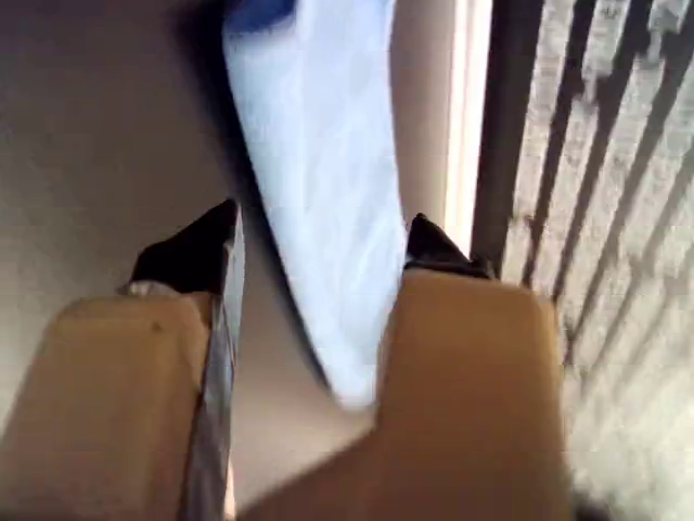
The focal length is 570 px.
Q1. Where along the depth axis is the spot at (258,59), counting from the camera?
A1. 20.7 centimeters.

